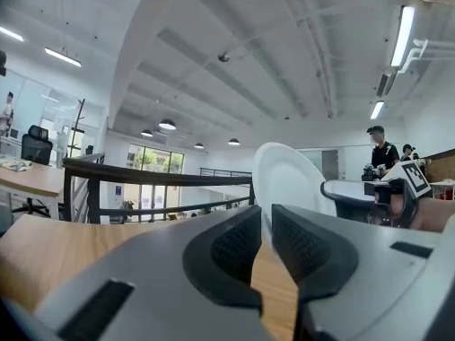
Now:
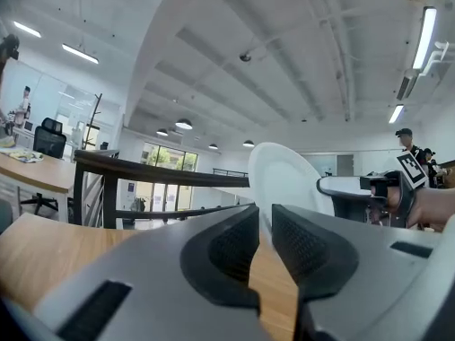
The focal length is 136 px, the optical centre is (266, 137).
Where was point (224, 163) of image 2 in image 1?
[211, 162]
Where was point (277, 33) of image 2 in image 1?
[257, 33]
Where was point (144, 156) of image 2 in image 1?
[131, 158]
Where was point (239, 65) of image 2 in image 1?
[220, 64]
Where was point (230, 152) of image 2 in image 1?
[216, 151]
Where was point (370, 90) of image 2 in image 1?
[350, 87]
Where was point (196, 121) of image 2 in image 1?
[181, 121]
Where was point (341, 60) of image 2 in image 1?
[320, 59]
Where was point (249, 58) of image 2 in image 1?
[227, 59]
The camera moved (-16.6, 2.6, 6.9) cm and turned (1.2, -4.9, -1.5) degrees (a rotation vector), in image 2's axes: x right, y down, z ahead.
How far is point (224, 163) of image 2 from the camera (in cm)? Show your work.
Same point in image 1: (211, 162)
Lens distortion: small
Corrected for the turn = (211, 162) rotated by (-1.2, 4.9, 1.5) degrees = (223, 163)
Disparity in x = 223 - 224 = -1 px, too small to triangulate
Estimated depth ≈ 867.2 cm
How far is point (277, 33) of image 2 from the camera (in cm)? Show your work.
Same point in image 1: (257, 33)
Lens distortion: too large to triangulate
Estimated depth ≈ 246.1 cm
